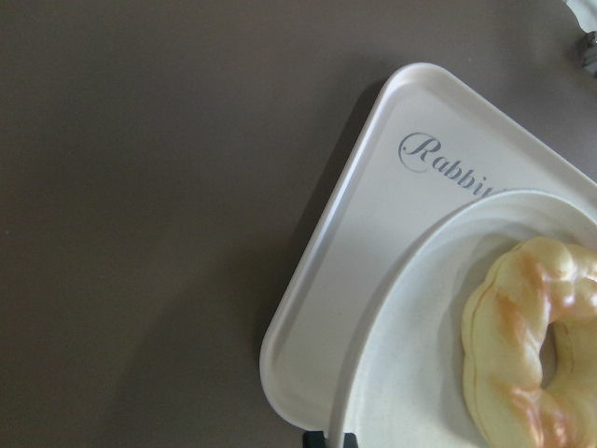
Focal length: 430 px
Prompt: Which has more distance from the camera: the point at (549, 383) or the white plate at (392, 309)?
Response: The point at (549, 383).

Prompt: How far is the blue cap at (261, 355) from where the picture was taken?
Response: This photo doesn't show any blue cap.

